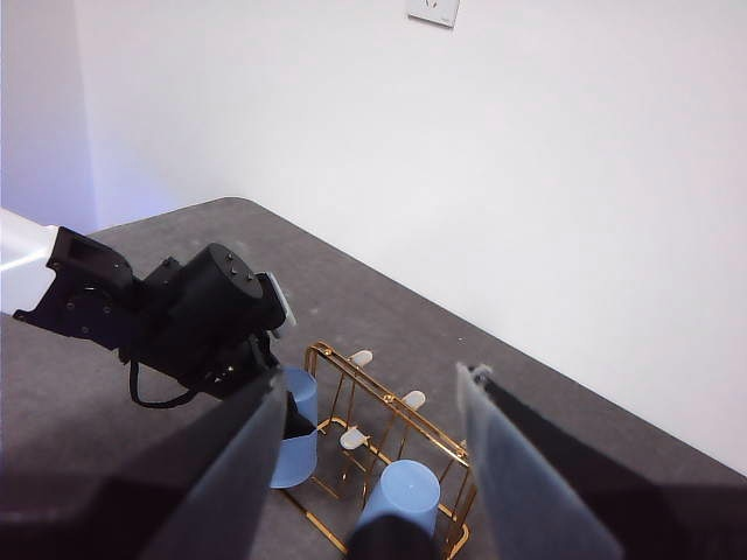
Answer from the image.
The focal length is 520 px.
Relative to the gripper, the blue cup located at (x=405, y=492) is on the right.
In the tool frame, the up-or-down offset from the tool line to the blue cup located at (x=405, y=492) is 280 millimetres down.
For the fingertips to be even with the blue cup located at (x=405, y=492), the arm must advance 258 millimetres.
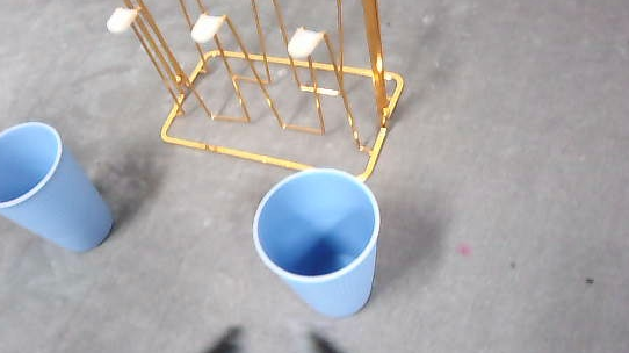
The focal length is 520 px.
Relative to the gripper, the blue cup located at (x=26, y=177) is on the left.
For the fingertips to be even with the blue cup located at (x=26, y=177), the arm must advance 350 millimetres.
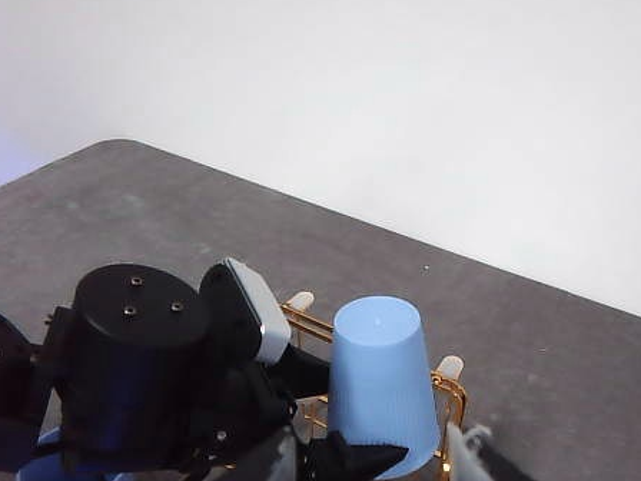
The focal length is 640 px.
For the fingertips to be even with the pale blue ribbed cup located at (x=381, y=392), the arm must advance 191 millimetres.
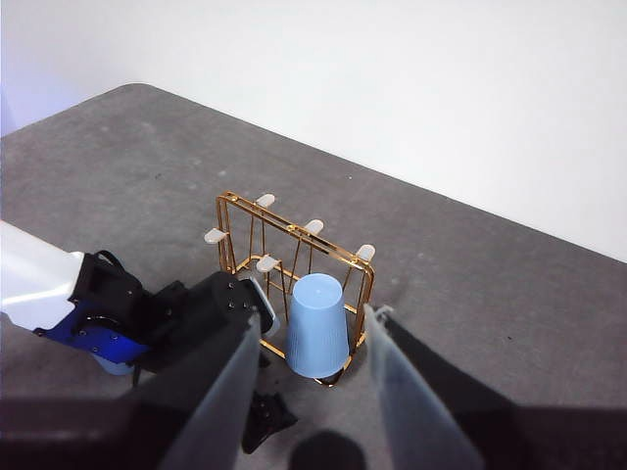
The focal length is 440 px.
For the fingertips to be even with the pale blue ribbed cup located at (x=316, y=352), the arm must advance 311 millimetres.
